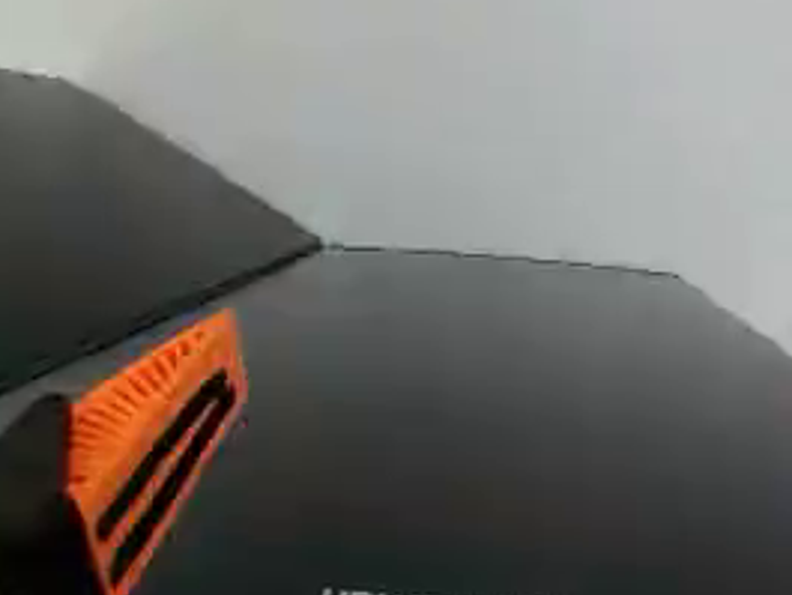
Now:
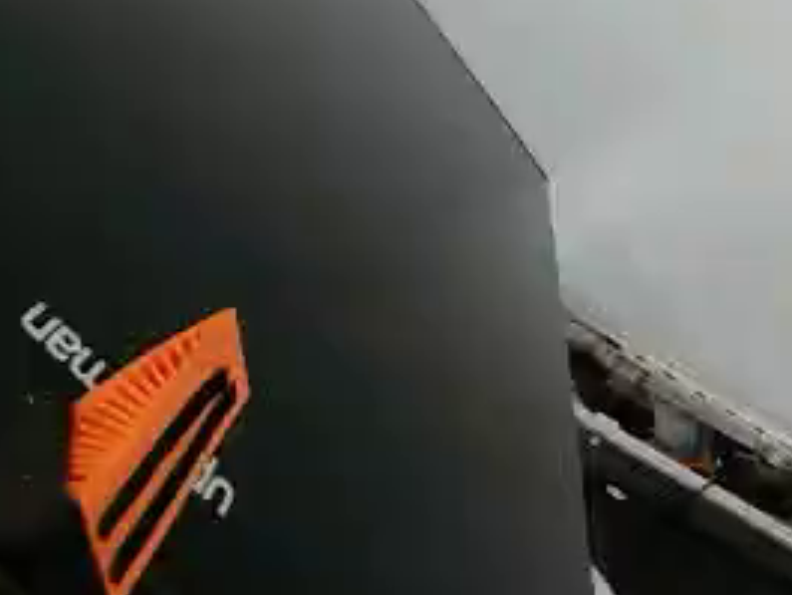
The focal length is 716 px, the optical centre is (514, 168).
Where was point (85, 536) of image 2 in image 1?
on the gripper
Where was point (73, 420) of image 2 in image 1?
on the gripper
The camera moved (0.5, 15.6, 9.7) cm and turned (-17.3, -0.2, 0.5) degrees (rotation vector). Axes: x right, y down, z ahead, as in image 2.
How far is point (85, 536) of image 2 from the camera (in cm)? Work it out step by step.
In image 1: it moves with the camera, so can't triangulate
Depth by eye ≈ 11.6 cm
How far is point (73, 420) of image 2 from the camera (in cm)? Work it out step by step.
In image 1: it moves with the camera, so can't triangulate
Depth by eye ≈ 13.4 cm
